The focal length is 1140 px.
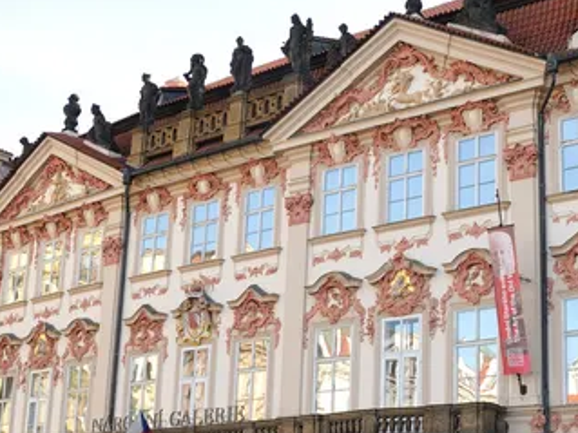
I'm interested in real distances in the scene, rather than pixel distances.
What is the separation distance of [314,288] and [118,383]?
7.48 m

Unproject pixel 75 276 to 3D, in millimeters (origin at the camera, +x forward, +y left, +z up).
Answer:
(35503, 6591, -1859)

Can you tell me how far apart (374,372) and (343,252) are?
10.9ft

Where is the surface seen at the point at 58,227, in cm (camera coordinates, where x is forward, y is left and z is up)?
(3670, 731, -36)

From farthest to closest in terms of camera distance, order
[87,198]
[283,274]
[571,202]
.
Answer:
[87,198] → [283,274] → [571,202]

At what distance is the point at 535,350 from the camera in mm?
24191

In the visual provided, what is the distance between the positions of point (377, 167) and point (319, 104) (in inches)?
99.5

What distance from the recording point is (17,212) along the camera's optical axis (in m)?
38.4

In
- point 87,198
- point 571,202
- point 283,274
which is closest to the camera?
point 571,202

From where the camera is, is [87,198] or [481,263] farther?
[87,198]

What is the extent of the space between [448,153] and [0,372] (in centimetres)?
1757

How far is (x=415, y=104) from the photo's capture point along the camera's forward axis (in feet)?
91.4

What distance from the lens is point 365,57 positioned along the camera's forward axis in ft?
95.0

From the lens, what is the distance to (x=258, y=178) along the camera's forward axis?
31.3 meters

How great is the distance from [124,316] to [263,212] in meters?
5.68

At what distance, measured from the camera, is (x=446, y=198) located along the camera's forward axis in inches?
1058

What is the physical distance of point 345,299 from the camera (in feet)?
91.7

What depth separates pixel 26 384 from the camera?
1408 inches

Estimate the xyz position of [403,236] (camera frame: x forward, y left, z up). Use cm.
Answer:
(2739, -276, -48)

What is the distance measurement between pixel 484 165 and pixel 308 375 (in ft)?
22.2

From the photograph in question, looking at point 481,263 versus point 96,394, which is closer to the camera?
point 481,263

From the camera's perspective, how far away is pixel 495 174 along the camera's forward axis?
26.2 meters

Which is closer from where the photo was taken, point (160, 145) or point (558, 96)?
point (558, 96)
